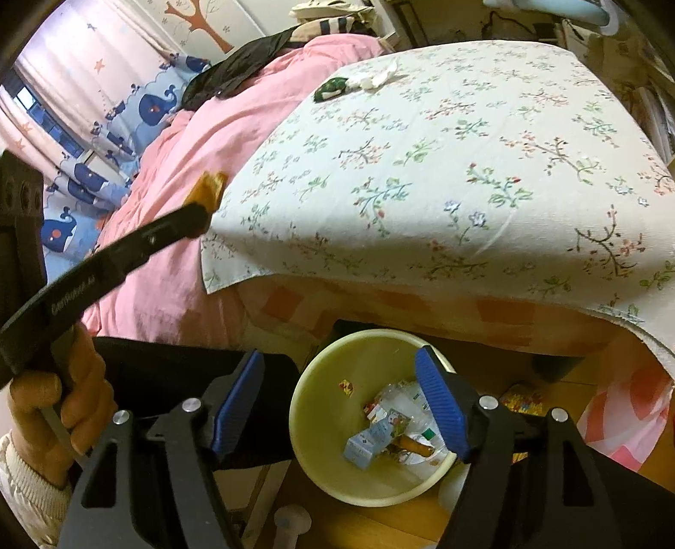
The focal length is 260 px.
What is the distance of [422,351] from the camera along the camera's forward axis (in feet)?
0.355

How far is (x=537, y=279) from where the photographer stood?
0.133 m

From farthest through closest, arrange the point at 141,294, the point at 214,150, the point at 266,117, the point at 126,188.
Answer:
the point at 126,188, the point at 266,117, the point at 214,150, the point at 141,294

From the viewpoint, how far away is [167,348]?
0.260 m

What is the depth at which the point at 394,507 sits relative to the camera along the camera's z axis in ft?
1.128

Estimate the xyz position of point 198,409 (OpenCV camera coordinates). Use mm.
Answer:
(-45, 43, 68)

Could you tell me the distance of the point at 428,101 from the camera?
0.764 feet

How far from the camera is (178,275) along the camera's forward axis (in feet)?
0.969

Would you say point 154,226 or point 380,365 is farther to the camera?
point 380,365

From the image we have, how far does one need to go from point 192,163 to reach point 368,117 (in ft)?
0.897

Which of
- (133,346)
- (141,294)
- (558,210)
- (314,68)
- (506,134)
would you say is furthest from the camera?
(314,68)

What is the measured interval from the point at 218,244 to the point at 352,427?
0.376 metres

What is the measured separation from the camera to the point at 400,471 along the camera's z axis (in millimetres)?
348

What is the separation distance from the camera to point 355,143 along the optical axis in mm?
238

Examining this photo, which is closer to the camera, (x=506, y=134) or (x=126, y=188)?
(x=506, y=134)

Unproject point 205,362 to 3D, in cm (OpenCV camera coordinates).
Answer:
(-16.8, 10.9, 29.0)

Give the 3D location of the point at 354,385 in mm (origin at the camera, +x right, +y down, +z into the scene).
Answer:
(28, 186, 414)

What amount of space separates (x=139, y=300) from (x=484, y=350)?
1.911ft

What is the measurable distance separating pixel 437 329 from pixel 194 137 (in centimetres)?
57.4

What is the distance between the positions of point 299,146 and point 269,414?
36.6 centimetres

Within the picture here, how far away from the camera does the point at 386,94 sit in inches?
11.27

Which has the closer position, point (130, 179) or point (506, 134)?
point (506, 134)
